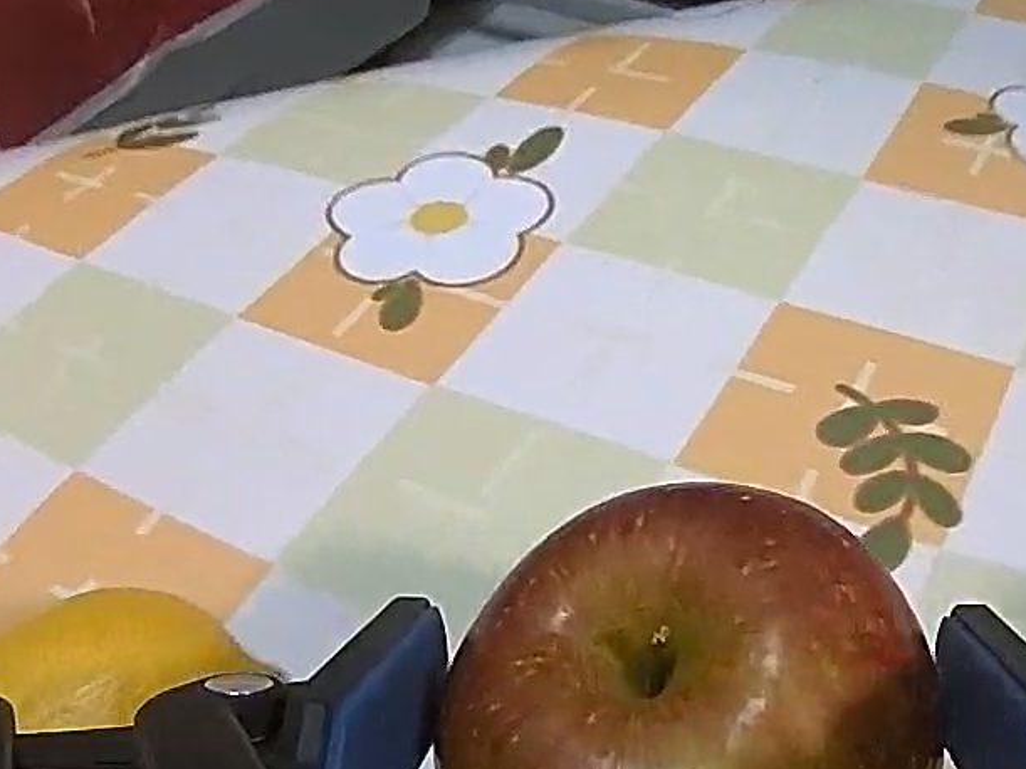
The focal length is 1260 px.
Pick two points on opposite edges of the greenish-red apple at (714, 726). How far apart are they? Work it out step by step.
Actual size ≈ 5.6 cm
Edge pixels: (437, 749), (935, 708)
Apparent size = √((935 − 437)² + (749 − 708)²) = 500 px
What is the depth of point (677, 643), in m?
0.136
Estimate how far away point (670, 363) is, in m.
0.265
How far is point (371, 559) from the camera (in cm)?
22.4
